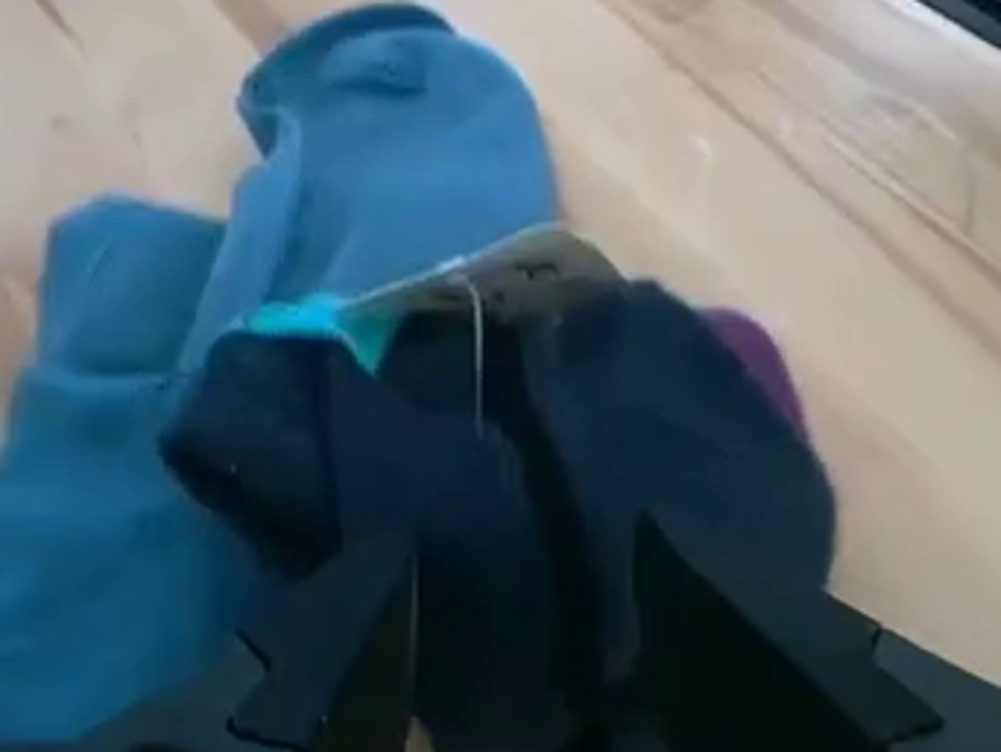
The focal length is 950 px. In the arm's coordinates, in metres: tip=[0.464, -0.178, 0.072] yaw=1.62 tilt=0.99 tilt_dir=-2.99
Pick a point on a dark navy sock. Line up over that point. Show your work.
Dark navy sock: at (534, 528)
Spot straight below the gripper: (547, 592)
Gap right in the picture ≈ -0.002 m
Gap up in the picture ≈ 0.007 m
Picture right, in the arm's axes = (cos(yaw), sin(yaw)) = (cos(1.62), sin(1.62)) = (-0.049, 0.999)
Picture up, in the arm's axes = (-sin(yaw), cos(yaw)) = (-0.999, -0.049)
Move = gap right × picture right + gap up × picture up = -0.002 × (-0.049, 0.999) + 0.007 × (-0.999, -0.049) = (-0.007, -0.002) m
Goal = tip + move = (0.464, -0.178) + (-0.007, -0.002) = (0.457, -0.180) m
Distance to move = √((-0.007)² + (-0.002)²) = 0.007 m
Already lined up (within 0.02 m)? 0.007 < 0.02, so yes
